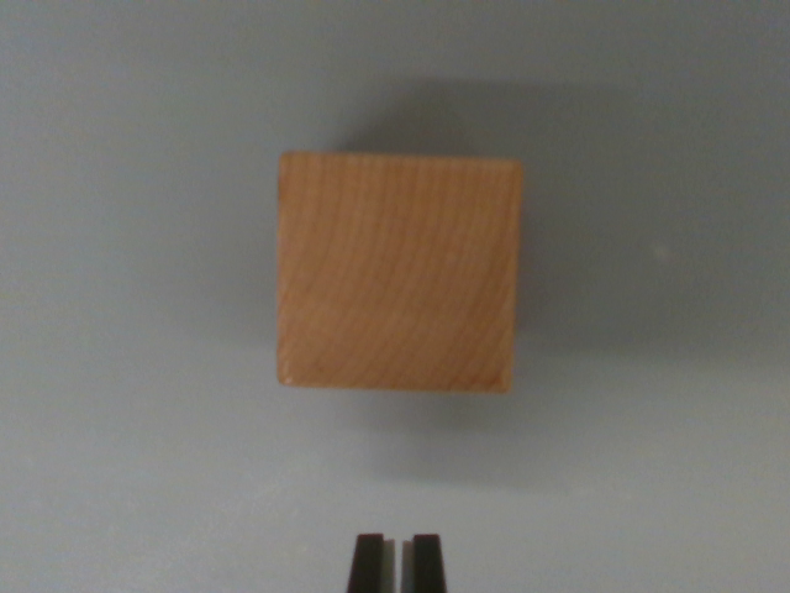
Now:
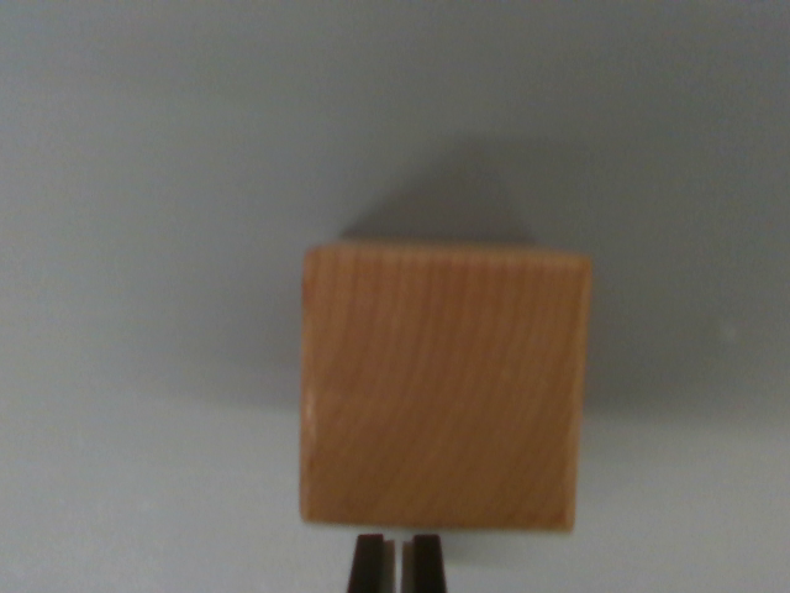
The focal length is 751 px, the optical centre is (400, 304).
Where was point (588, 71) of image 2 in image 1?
[533, 18]
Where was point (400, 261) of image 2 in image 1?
[360, 161]
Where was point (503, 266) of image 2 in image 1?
[446, 165]
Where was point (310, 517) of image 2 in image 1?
[285, 378]
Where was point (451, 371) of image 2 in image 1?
[403, 255]
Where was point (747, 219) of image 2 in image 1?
[673, 148]
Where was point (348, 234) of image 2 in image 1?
hidden
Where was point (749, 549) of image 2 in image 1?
[679, 442]
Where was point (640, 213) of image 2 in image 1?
[580, 143]
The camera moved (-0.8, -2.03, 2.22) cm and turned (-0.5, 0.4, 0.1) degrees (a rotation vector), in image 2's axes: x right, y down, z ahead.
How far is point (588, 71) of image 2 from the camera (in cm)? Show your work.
In image 1: (533, 18)
Lens distortion: small
Without the rotation = (533, 18) rotated by (0.5, -0.4, -0.1) degrees = (528, 11)
Parallax in x = 528 − 588 = -60 px
Pixels from centre = 528 − 400 = 128 px
Depth = (focal length × move right − pixels from centre × move ahead) / parallax = (751 × (-0.8) − 128 × 2.22) / (-60) = (-600.8 − 284.16) / (-60) = -884.96 / (-60) = 14.7 cm
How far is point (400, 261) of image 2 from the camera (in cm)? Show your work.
In image 1: (360, 161)
Lens distortion: small
Without the rotation = (360, 161) rotated by (0.5, -0.4, -0.1) degrees = (354, 154)
Parallax in y = 154 − 261 = -107 px
Pixels from centre = 154 − 304 = -150 px
Depth = (focal length × move down − pixels from centre × move ahead) / parallax = (751 × (-2.03) − (-150) × 2.22) / (-107) = (-1524.53 − (-333)) / (-107) = -1191.53 / (-107) = 11.1 cm
